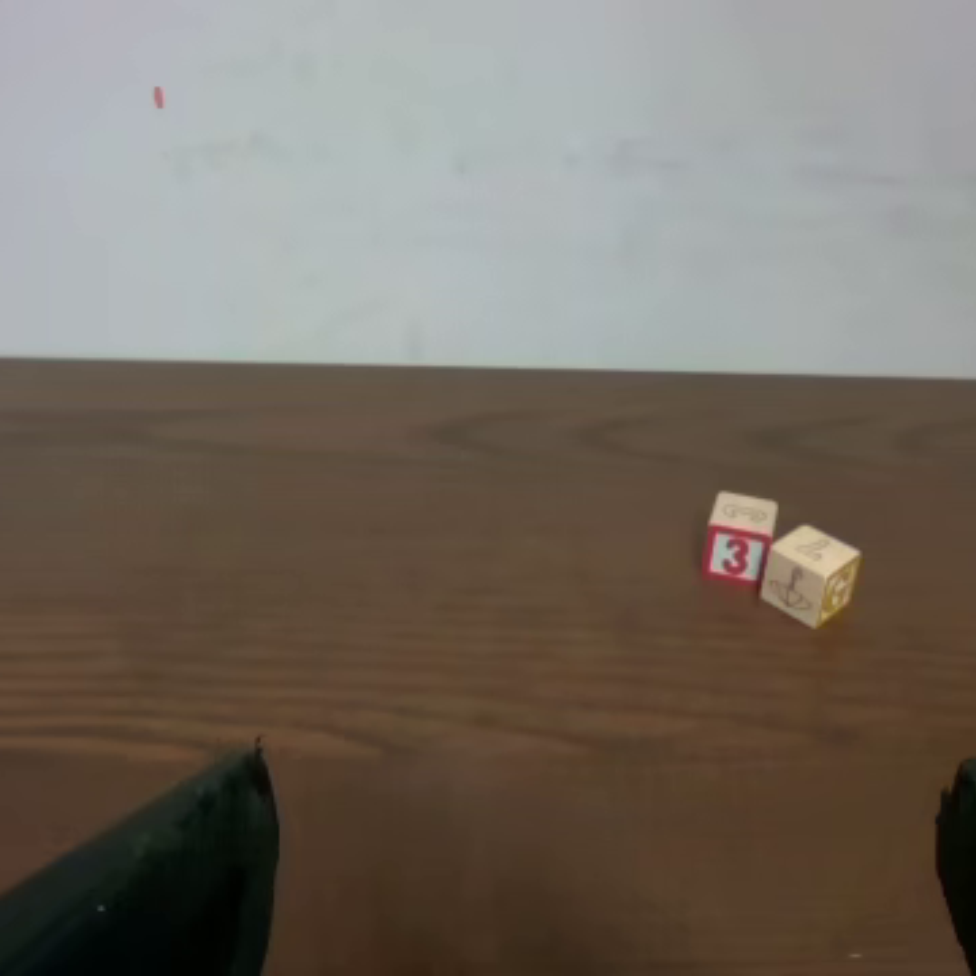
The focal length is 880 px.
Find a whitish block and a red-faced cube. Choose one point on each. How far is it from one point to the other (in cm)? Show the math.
Whitish block: pixel (806, 586), depth ≈ 38.3 cm
Red-faced cube: pixel (741, 527), depth ≈ 40.1 cm
Offset in the image plane ≈ 3.6 cm
Depth offset = 40.1 − 38.3 = 1.8 cm
Total distance = √(offset in the image plane² + depth offset²) = √(3.6² + 1.8²) = 4.0 cm
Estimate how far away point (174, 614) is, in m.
0.374
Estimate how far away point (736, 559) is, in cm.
40.9
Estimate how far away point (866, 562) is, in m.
0.439
